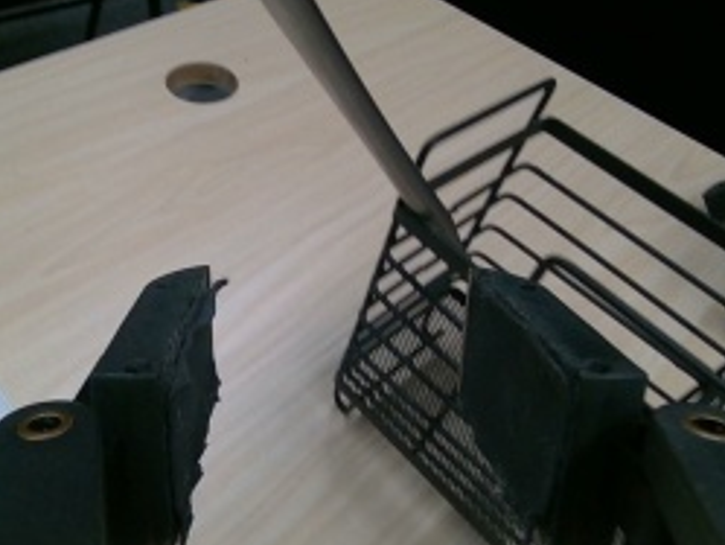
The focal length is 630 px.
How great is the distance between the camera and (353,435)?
279mm

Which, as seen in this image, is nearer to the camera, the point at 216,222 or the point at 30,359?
the point at 30,359

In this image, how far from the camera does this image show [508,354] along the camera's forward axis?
0.301 ft

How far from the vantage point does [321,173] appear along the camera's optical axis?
1.276ft

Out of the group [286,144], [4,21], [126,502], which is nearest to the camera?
[126,502]

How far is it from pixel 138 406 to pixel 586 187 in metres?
0.397

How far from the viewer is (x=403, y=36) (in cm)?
51.3

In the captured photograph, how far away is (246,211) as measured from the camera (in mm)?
356

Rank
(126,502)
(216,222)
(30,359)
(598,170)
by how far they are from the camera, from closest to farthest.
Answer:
(126,502) → (30,359) → (216,222) → (598,170)

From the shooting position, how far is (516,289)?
0.323 feet

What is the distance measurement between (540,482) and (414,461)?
0.626 feet

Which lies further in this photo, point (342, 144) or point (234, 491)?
point (342, 144)

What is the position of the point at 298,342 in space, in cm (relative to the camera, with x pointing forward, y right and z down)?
(30.5, -3.2, 3.4)

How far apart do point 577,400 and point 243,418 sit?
0.713 feet

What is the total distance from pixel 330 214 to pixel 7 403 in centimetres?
19.6

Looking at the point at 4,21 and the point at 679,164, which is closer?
the point at 679,164

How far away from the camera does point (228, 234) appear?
0.342 metres

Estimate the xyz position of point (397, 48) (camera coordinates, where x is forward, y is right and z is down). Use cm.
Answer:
(49.8, 2.5, -17.3)

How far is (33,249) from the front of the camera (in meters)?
0.310

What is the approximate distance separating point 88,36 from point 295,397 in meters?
1.438

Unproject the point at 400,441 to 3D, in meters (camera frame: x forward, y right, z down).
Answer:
(0.268, 0.015, 0.071)

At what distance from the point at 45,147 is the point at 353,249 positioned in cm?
19.4

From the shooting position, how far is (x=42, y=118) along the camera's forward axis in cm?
37.6
